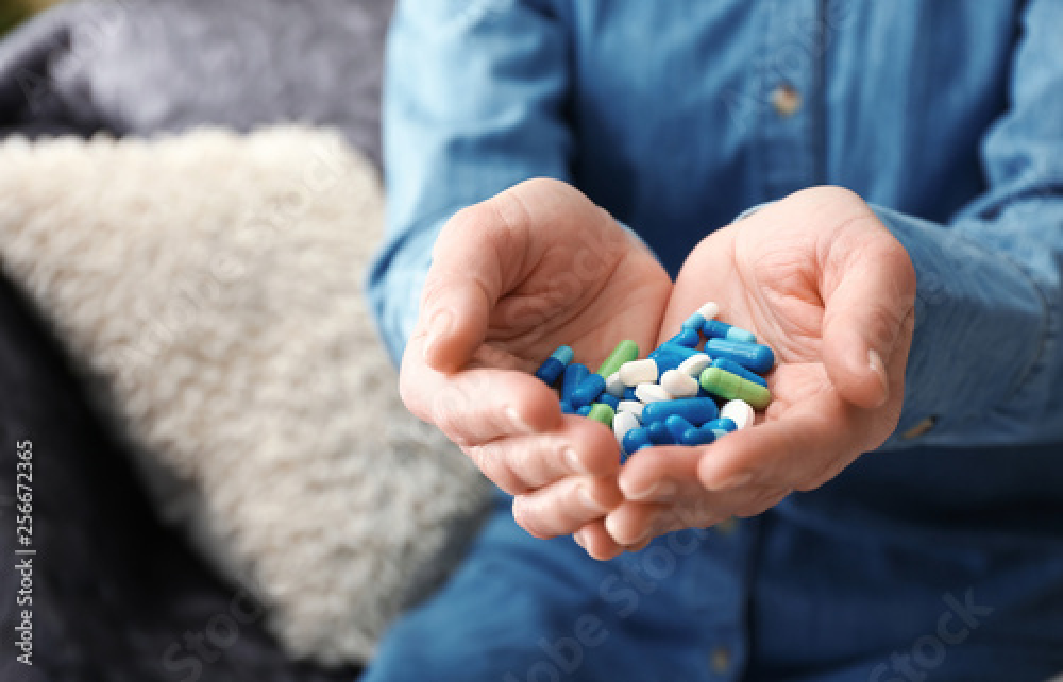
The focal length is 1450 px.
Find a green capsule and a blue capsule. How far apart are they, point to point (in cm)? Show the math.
Green capsule: at (734, 387), depth ≈ 43.7 cm
Blue capsule: at (681, 408), depth ≈ 44.1 cm
Offset across the image ≈ 1.7 cm
Depth offset = 44.1 − 43.7 = 0.4 cm
Distance = √(offset across the image² + depth offset²) = √(1.7² + 0.4²) = 1.7 cm
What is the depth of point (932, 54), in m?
0.572
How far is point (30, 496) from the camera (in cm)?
60.1
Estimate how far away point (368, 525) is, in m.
0.651
